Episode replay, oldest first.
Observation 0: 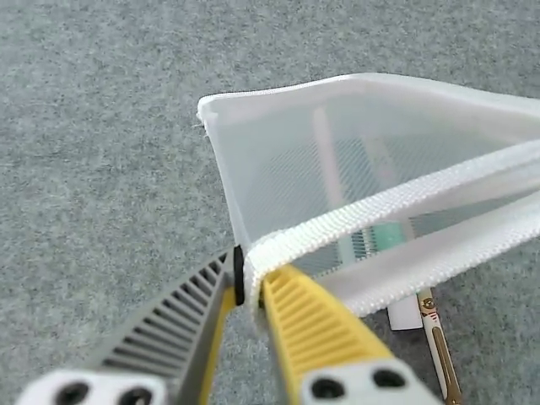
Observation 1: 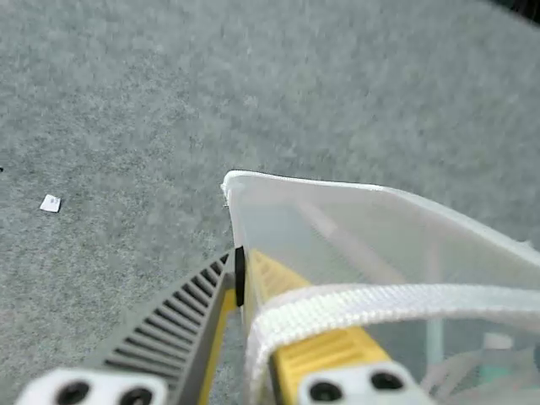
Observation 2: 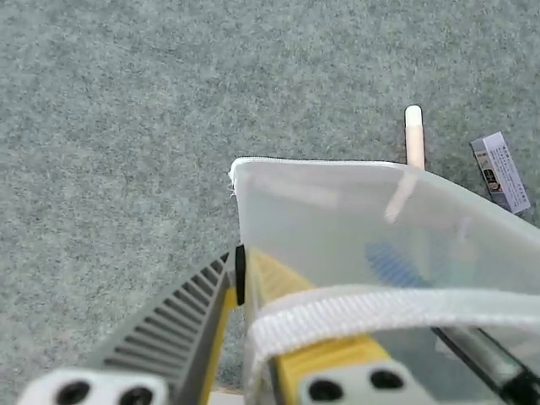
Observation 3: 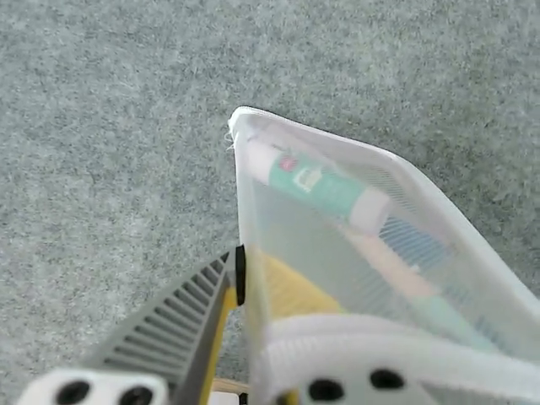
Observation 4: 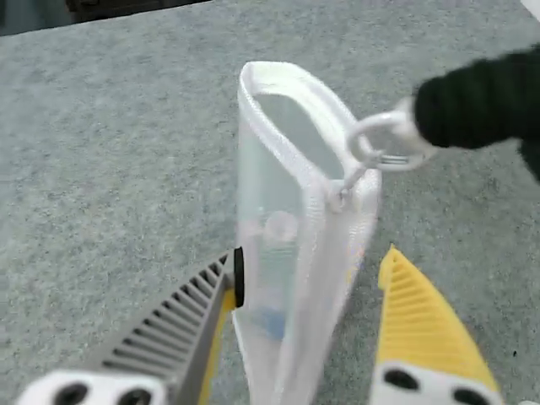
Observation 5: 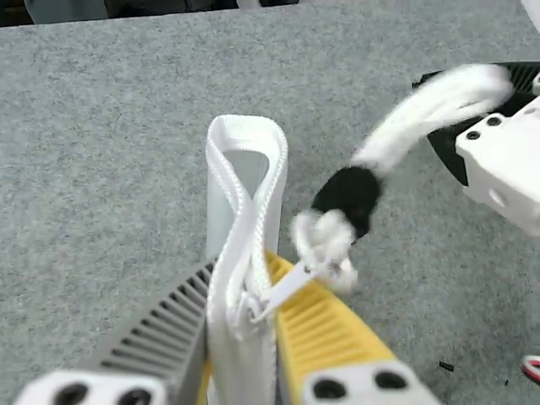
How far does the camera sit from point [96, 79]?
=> 15.6 inches
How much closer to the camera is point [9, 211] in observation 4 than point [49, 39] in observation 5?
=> 3.5 inches
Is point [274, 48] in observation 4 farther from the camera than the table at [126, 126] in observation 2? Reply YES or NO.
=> YES
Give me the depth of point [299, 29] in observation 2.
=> 10.8 inches
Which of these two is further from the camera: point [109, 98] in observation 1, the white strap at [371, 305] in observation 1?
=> Point [109, 98] in observation 1
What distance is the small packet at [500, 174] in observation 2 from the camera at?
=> 11.2 inches
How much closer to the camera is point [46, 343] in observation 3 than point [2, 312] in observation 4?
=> 1.8 inches
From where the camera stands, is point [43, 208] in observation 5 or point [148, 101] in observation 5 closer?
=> Point [43, 208] in observation 5
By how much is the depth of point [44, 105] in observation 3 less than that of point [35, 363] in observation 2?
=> 1.6 inches
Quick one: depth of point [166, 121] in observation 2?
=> 10.6 inches
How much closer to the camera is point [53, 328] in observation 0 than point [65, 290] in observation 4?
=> 2.3 inches
